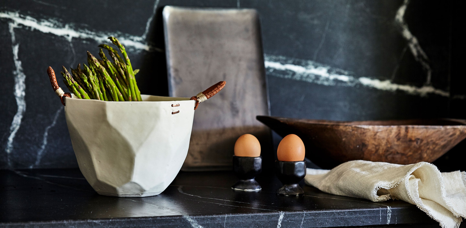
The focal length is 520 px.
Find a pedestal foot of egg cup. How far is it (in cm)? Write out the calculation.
Pixel: (290, 176)
Endpoints: (290, 161), (291, 195)
Span in the image = √((291 - 290)² + (195 - 161)²) = 34 px
Actual span ≈ 5.2 cm
Depth = focal length × actual span / span in the image = 520 × 5.2 / 34 = 79.5 cm
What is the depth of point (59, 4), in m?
1.06
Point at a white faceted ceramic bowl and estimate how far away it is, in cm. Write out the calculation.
Pixel: (130, 142)
Endpoints: (72, 144), (188, 140)
Span in the image = √((188 - 72)² + (144 - 140)²) = 116 px
Actual span ≈ 16.4 cm
Depth = focal length × actual span / span in the image = 520 × 16.4 / 116 = 73.5 cm
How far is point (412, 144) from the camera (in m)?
0.92
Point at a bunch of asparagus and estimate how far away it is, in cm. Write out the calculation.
Pixel: (104, 77)
Endpoints: (63, 80), (138, 71)
Span in the image = √((138 - 63)² + (80 - 71)²) = 76 px
Actual span ≈ 11.4 cm
Depth = focal length × actual span / span in the image = 520 × 11.4 / 76 = 78.0 cm
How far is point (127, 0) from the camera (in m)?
1.09
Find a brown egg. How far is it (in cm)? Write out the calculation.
Pixel: (291, 149)
Endpoints: (277, 158), (302, 141)
Span in the image = √((302 - 277)² + (158 - 141)²) = 30 px
Actual span ≈ 4.4 cm
Depth = focal length × actual span / span in the image = 520 × 4.4 / 30 = 76.3 cm
